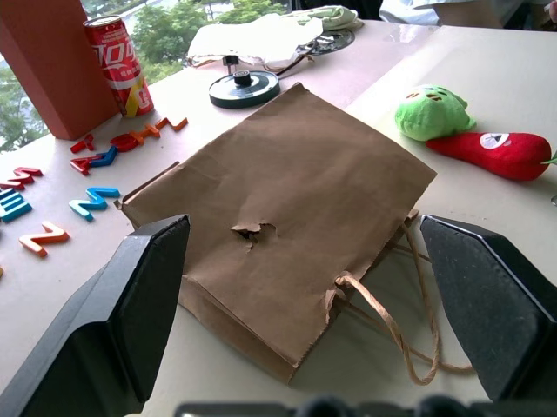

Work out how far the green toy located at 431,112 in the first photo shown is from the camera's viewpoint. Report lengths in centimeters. 35.7 centimetres.
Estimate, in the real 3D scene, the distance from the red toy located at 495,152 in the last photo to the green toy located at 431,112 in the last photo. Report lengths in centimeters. 7.5 centimetres.
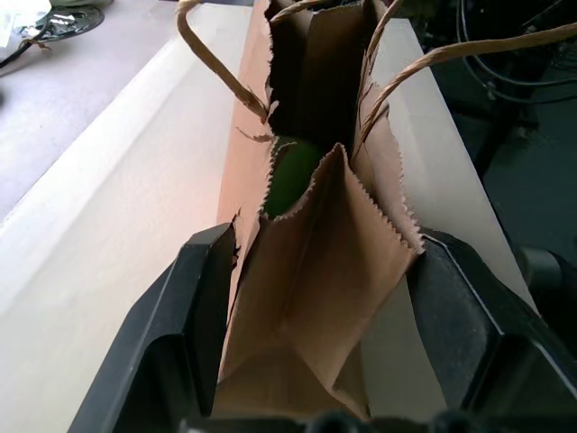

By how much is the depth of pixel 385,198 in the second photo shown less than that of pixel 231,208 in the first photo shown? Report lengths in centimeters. 14.8 centimetres.
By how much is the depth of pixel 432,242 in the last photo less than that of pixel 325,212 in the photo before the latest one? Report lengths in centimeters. 16.0 centimetres.
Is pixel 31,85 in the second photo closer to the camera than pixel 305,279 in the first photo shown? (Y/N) N.
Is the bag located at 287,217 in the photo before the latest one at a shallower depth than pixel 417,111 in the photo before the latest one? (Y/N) Y.
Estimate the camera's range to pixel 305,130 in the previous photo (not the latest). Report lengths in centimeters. 27.7 centimetres.
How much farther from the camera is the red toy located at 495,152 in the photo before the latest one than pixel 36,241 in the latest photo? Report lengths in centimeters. 9.1 centimetres.
